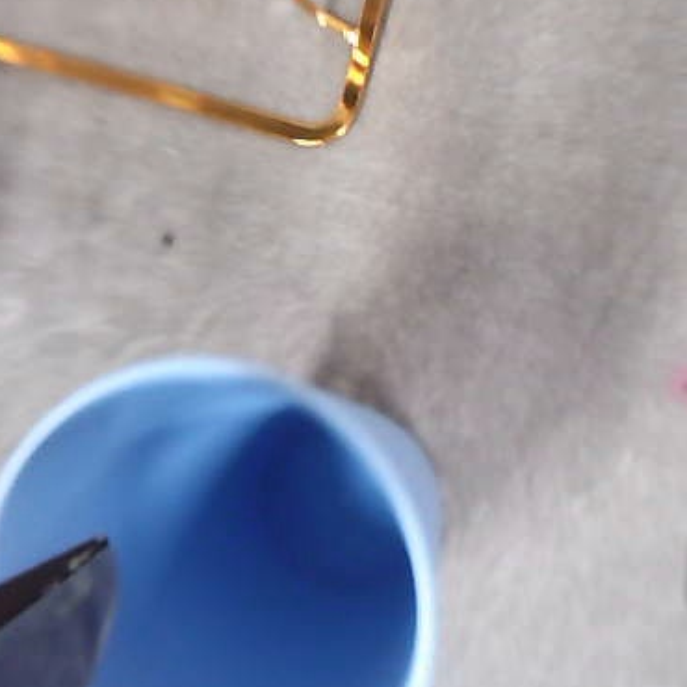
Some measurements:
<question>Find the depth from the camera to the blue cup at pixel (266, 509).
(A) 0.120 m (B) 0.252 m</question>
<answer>(B)</answer>
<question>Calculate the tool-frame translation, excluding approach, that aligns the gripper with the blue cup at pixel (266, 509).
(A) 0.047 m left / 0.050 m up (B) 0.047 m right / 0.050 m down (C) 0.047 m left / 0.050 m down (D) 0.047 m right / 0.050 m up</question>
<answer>(C)</answer>
